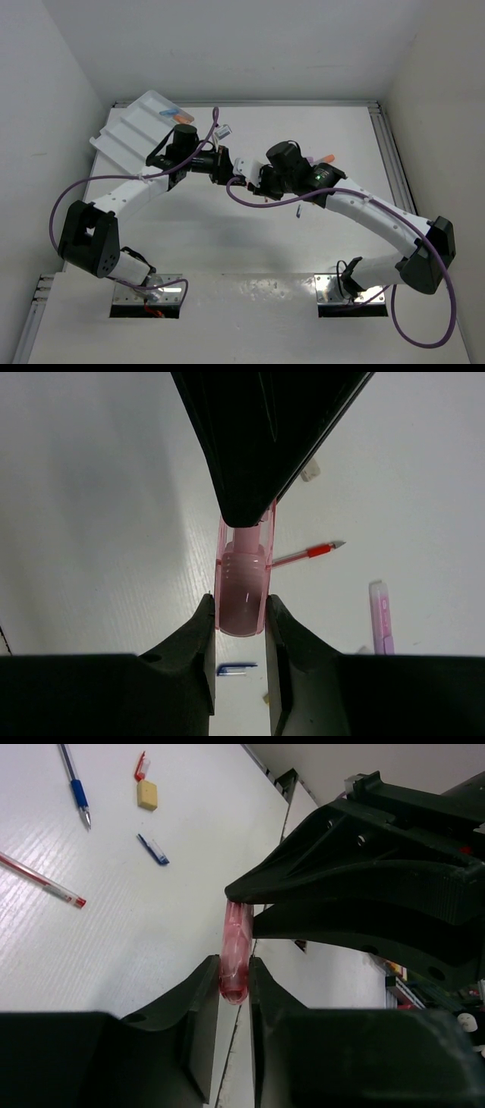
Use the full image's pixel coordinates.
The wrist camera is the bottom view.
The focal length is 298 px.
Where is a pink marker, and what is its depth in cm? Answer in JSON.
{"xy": [236, 937], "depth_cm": 15.3}
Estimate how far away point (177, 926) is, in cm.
38.5
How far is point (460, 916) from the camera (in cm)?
10.7
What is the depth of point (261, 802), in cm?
58.7
